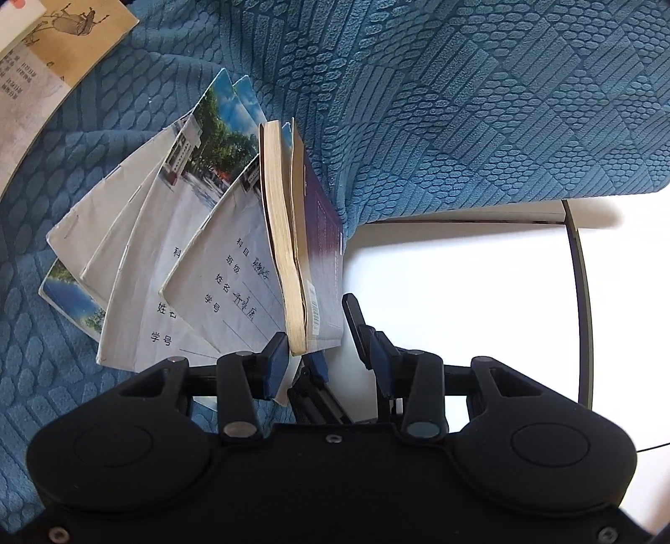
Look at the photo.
depth from camera for point x=588, y=331 Answer: It's about 0.320 meters away.
depth from camera for point x=559, y=209 Answer: It's about 0.383 meters away.
depth from camera for point x=526, y=271 Answer: It's about 0.391 meters away.
depth from camera for point x=136, y=52 Answer: It's about 0.128 meters away.
depth from camera for point x=162, y=95 Answer: It's about 0.153 meters away.
